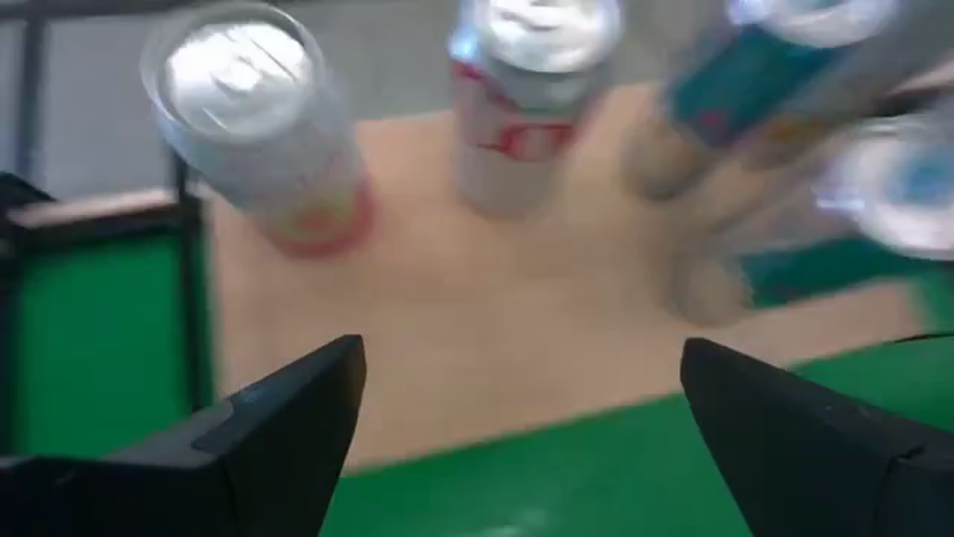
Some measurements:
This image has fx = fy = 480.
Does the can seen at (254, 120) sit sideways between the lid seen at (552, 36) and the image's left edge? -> yes
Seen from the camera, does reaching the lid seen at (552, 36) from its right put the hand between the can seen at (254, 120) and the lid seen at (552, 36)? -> no
